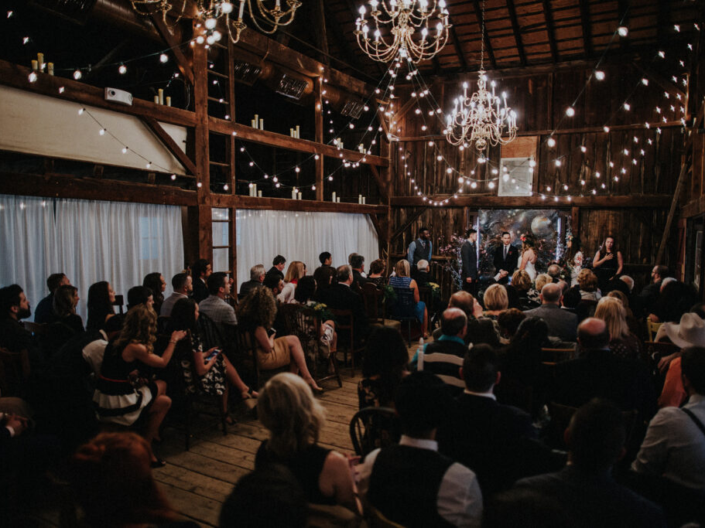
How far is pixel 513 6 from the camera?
9464mm

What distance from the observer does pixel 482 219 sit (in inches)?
442

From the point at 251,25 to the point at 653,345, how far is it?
830 centimetres

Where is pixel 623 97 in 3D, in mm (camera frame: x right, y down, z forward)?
(5536, -3401, 9934)

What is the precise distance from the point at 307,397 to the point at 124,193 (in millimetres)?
5228

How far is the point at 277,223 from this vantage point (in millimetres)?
9350

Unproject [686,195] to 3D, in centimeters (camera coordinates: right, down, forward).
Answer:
(613, -126, 893)

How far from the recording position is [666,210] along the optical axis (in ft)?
31.6

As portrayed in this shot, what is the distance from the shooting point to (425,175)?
11783 millimetres

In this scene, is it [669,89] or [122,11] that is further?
[669,89]

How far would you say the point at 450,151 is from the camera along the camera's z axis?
452 inches

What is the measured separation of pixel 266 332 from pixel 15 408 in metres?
2.02

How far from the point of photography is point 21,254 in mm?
5399

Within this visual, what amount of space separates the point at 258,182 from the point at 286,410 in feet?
29.2

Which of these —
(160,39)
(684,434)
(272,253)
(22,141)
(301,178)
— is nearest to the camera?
(684,434)

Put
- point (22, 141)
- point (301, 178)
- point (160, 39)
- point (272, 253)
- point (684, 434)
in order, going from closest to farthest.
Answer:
1. point (684, 434)
2. point (22, 141)
3. point (160, 39)
4. point (272, 253)
5. point (301, 178)

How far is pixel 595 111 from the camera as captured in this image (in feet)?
33.5

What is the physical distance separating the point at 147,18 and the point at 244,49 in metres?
1.92

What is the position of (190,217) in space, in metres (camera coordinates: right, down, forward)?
(-2.49, -0.71, 7.46)

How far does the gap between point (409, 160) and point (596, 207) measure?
4321 mm

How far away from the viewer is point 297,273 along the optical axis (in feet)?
22.0

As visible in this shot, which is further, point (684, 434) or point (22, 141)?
point (22, 141)

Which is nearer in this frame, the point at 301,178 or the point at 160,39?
the point at 160,39
